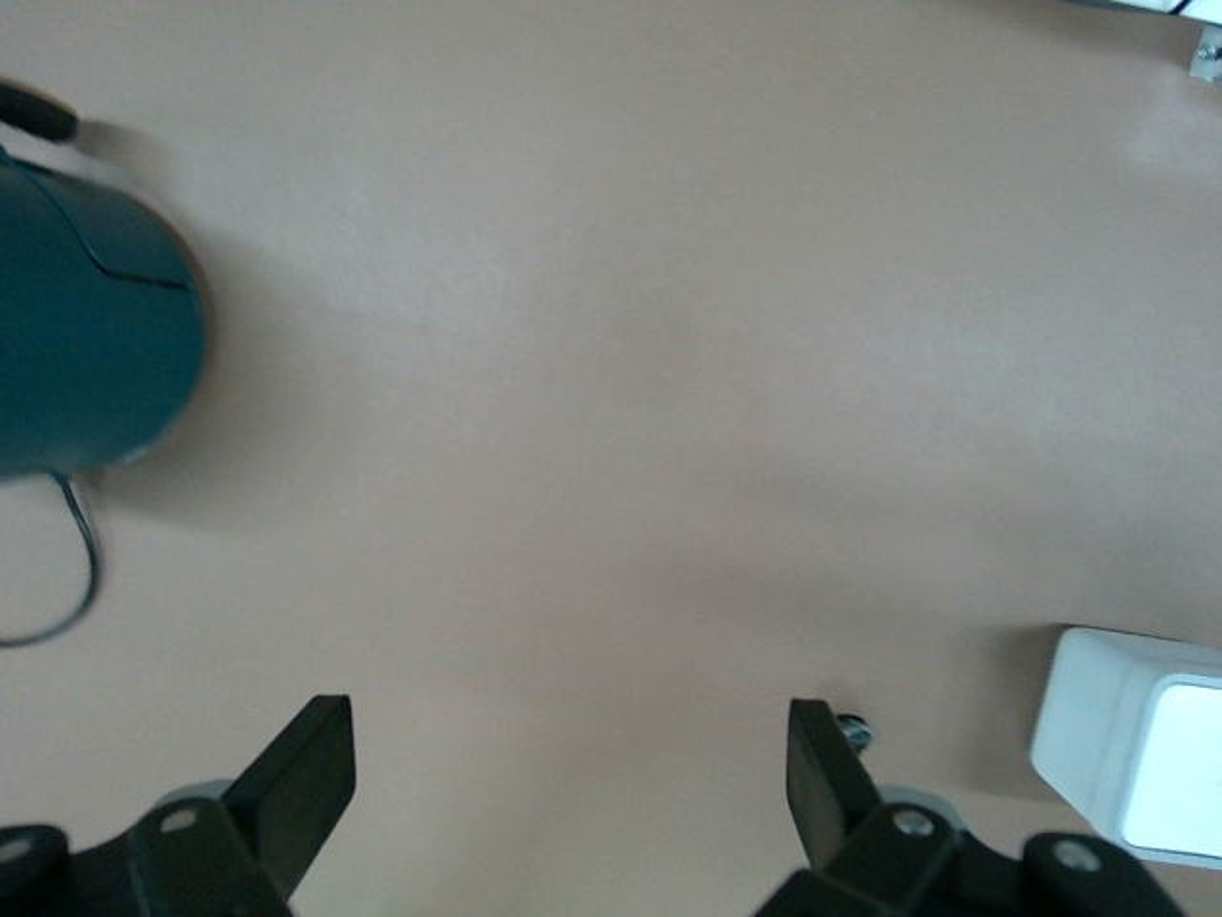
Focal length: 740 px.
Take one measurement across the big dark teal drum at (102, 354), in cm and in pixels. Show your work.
Physical size: about 20.2 cm
Opposite edges: (102, 188), (102, 467)
Size in the image = 467 - 188 = 279 px
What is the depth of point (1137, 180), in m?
0.603
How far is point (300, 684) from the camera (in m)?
0.641
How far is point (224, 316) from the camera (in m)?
0.595
